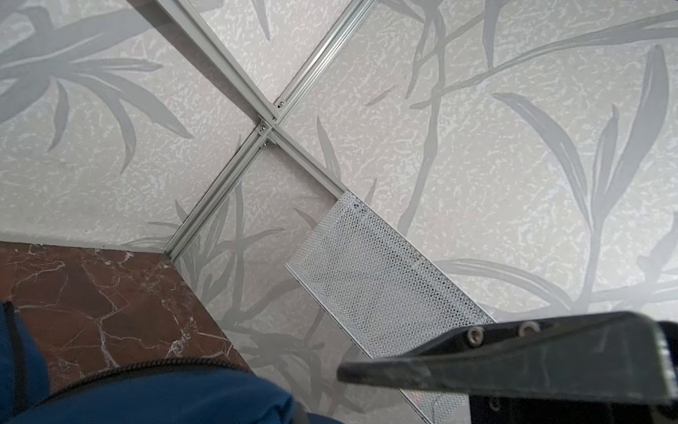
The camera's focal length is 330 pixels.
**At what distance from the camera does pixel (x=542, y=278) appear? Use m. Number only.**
0.642

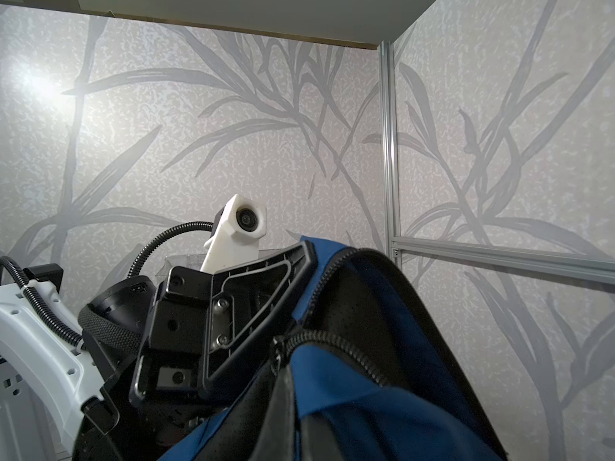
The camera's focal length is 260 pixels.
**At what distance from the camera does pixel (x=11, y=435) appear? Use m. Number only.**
0.274

